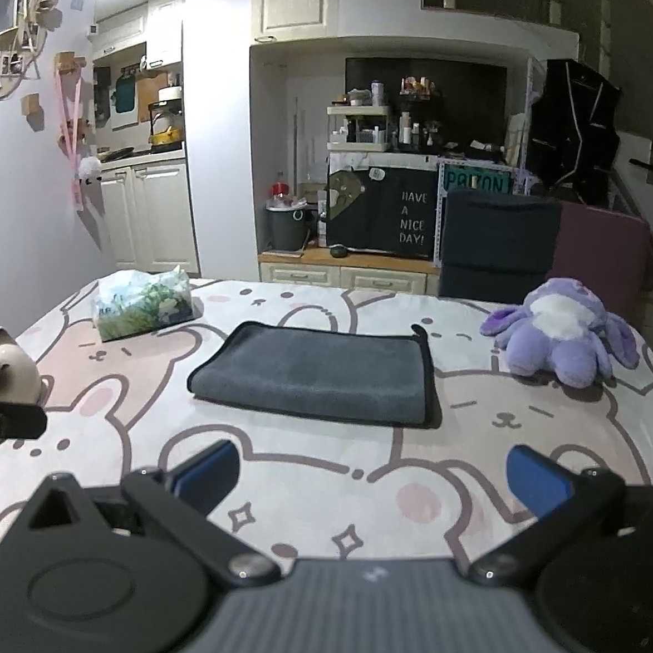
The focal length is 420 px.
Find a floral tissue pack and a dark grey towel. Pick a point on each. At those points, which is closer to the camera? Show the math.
Floral tissue pack: pixel (133, 301), depth ≈ 59.8 cm
Dark grey towel: pixel (294, 371), depth ≈ 53.5 cm
Comparison: 53.5 < 59.8
Closer to the camera: dark grey towel
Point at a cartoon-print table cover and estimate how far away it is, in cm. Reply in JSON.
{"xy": [319, 487], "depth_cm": 39.3}
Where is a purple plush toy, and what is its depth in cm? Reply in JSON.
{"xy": [557, 331], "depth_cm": 53.5}
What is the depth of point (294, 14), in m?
1.55
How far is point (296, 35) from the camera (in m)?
1.63
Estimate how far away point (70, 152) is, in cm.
89.8
